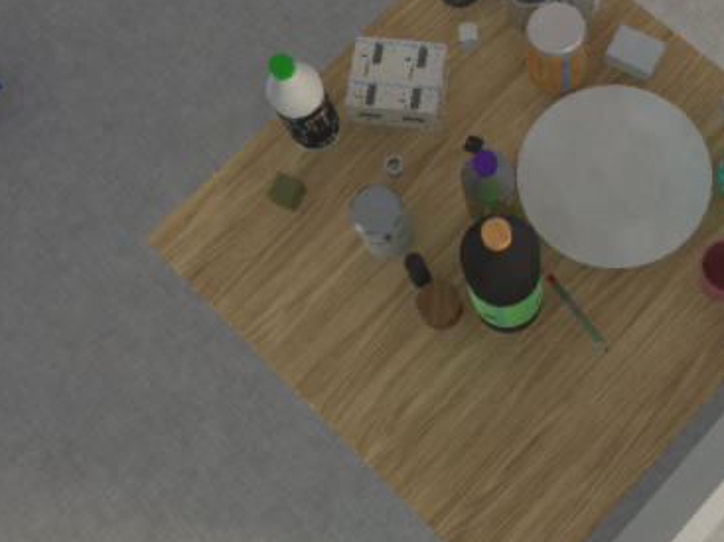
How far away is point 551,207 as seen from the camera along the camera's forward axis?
1.405 m

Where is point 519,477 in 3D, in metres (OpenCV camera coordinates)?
(0.194, 0.252, 1.340)

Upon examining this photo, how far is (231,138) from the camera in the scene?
254.0cm

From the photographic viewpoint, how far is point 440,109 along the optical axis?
1451 mm

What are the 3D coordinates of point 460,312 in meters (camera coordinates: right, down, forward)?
(0.125, 0.052, 1.381)

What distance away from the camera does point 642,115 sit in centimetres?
141.5

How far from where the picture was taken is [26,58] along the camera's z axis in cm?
268.0

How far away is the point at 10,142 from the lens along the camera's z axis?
262.9 cm

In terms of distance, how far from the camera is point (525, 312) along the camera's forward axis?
50.99 inches

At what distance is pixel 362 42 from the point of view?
145.2 centimetres

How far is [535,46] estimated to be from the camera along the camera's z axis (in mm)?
1343

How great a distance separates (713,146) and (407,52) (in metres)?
0.427

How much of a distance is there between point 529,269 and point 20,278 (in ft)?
5.466

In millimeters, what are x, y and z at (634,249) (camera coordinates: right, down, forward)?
(349, -27, 1371)
